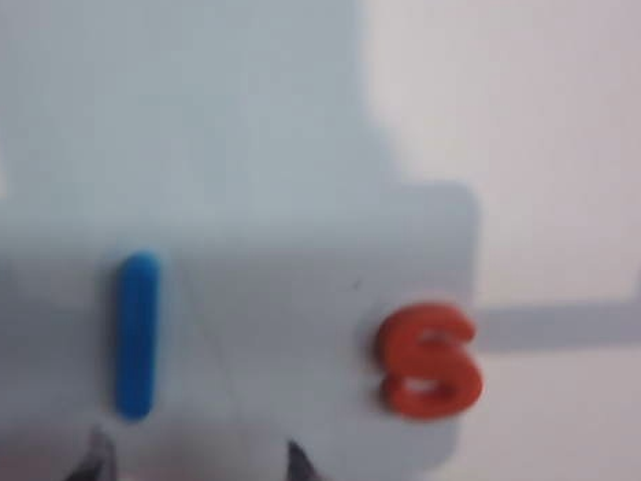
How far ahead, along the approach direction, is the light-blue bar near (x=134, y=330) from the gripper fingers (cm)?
Roughly 2.7 cm
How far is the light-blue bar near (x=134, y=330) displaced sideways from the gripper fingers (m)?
Left by 0.015 m
